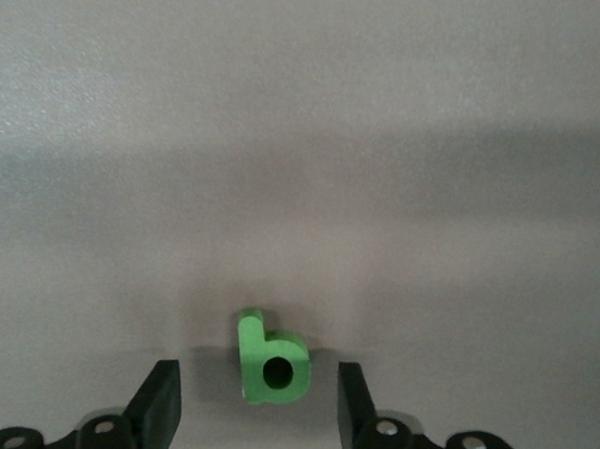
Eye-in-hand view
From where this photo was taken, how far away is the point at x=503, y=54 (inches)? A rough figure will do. approximately 6 inches
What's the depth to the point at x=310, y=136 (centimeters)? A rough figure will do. approximately 15 centimeters
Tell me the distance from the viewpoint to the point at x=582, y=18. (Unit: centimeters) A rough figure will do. approximately 15 centimeters
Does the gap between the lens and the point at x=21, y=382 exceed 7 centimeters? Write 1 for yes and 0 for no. 1
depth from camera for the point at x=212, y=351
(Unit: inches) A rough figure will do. approximately 6 inches
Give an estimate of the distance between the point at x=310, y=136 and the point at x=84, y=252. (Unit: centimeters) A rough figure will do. approximately 9 centimeters
